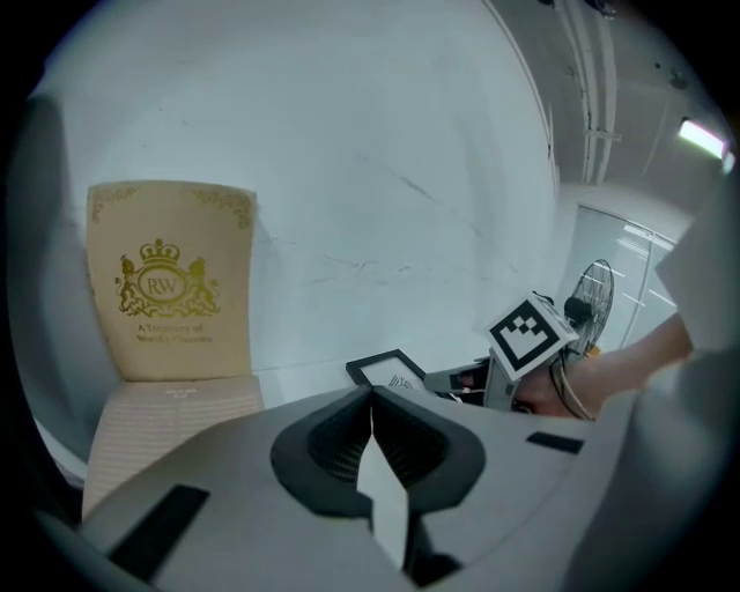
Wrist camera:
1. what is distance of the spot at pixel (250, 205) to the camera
115 mm
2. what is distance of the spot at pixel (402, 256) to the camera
290 mm
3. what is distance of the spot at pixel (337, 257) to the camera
227 mm
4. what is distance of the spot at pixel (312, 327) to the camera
246 mm
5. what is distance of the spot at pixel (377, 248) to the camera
257 mm
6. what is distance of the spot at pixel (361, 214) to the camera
222 mm
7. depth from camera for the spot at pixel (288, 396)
215 mm
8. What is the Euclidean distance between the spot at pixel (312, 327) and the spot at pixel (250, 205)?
178 mm
